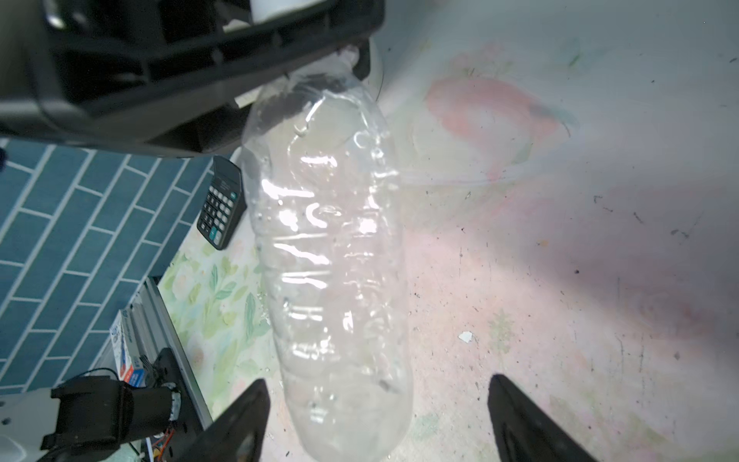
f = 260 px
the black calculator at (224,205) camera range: 47.5 centimetres.
